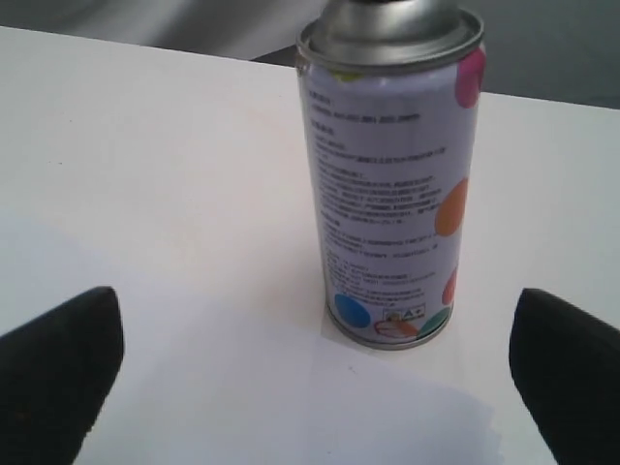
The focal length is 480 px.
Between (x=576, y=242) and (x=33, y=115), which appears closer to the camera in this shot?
(x=576, y=242)

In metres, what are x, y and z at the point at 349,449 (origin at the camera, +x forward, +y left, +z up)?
(0.176, -0.015, -0.087)

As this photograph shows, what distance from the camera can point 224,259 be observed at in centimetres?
26.4

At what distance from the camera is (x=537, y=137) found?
1.090 ft

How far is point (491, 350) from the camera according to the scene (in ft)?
0.67

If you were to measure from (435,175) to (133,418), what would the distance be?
0.15m

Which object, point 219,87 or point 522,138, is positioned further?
point 219,87

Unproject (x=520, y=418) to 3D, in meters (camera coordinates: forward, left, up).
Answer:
(0.181, -0.079, -0.077)

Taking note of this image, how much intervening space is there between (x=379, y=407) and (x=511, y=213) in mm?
143

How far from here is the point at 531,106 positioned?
14.43 inches

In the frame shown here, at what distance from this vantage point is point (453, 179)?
16.0 cm

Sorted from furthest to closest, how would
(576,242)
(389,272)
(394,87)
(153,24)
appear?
(153,24) → (576,242) → (389,272) → (394,87)

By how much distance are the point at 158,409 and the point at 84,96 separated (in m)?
0.36

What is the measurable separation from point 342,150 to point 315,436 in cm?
10.9

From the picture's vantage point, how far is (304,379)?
0.658ft

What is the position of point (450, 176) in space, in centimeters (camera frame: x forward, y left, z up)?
(15.8, -4.7, 1.2)

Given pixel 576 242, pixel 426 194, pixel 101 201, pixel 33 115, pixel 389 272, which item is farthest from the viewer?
pixel 33 115

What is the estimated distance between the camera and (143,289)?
25.1 centimetres

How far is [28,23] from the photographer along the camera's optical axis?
3.307ft

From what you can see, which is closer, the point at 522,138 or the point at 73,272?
the point at 73,272

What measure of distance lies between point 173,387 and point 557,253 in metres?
0.20

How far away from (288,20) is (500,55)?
1.053 feet

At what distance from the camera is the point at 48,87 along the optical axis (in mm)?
481
